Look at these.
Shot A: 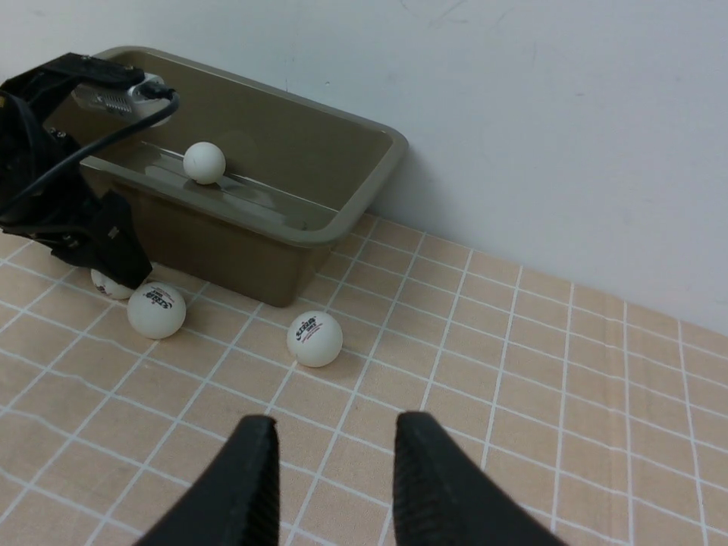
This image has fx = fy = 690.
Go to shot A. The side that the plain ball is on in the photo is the left.
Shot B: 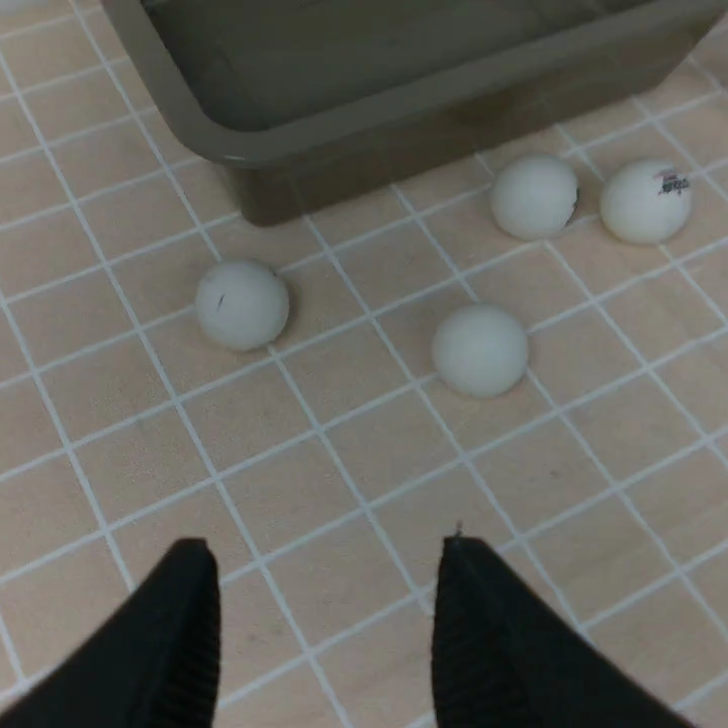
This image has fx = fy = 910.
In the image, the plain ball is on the right.
